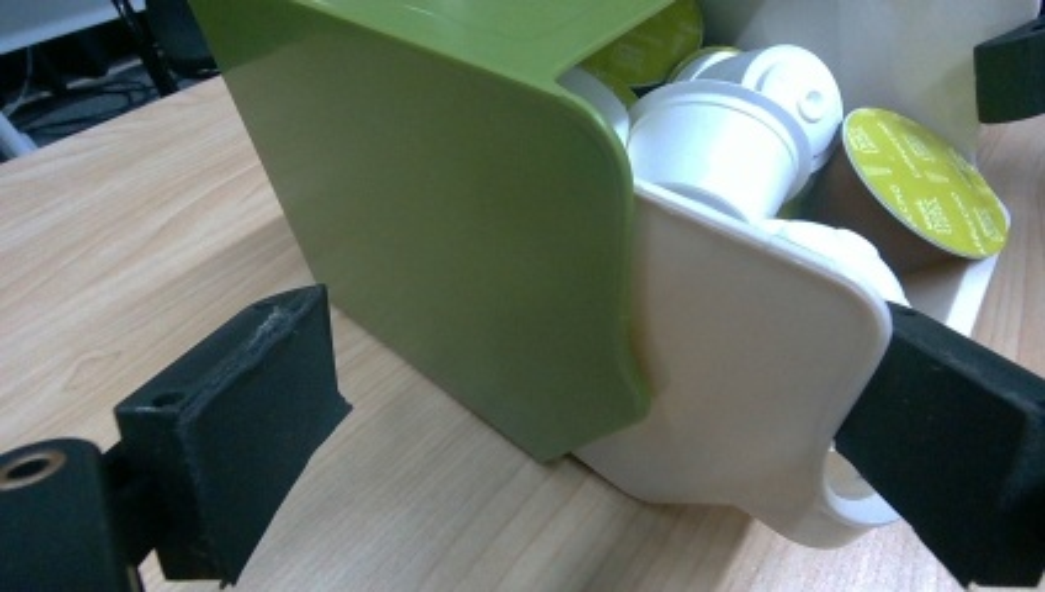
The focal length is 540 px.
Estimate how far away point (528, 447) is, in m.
0.172
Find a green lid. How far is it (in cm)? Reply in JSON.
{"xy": [923, 181], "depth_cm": 15.0}
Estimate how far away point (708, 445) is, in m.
0.101
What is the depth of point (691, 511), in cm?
16.4
